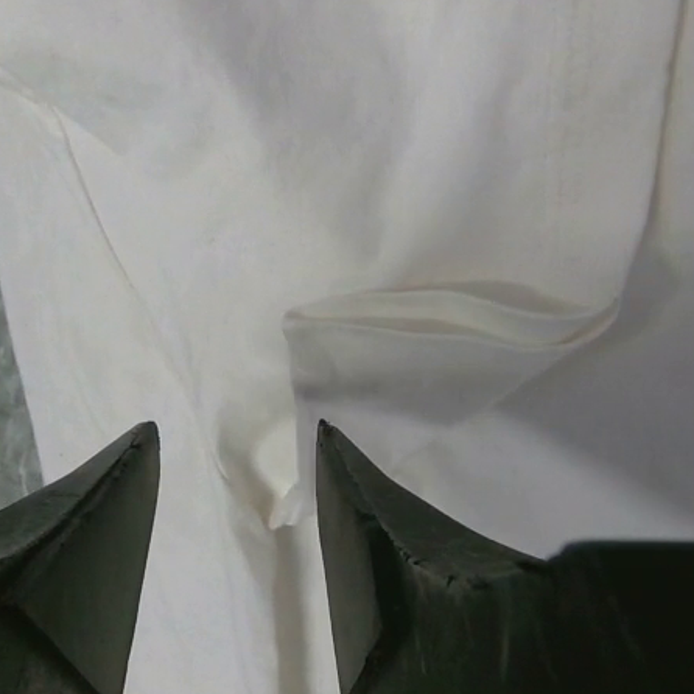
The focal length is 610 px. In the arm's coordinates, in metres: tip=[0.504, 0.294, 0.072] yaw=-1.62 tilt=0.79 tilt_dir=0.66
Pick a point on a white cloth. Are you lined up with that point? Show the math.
White cloth: pixel (478, 190)
Spot straight below the gripper: (298, 400)
Gap right in the picture ≈ 0.039 m
Gap up in the picture ≈ 0.058 m
Picture right, in the arm's axes = (cos(yaw), sin(yaw)) = (cos(-1.62), sin(-1.62)) = (-0.049, -0.999)
Picture up, in the arm's axes = (-sin(yaw), cos(yaw)) = (0.999, -0.049)
Move = gap right × picture right + gap up × picture up = 0.039 × (-0.049, -0.999) + 0.058 × (0.999, -0.049) = (0.056, -0.042) m
New position = tip + move = (0.504, 0.294) + (0.056, -0.042) = (0.560, 0.252) m
Distance to move = √(0.056² + (-0.042)²) = 0.070 m
Lined up (within 0.02 m)? 0.070 ≥ 0.02, so no
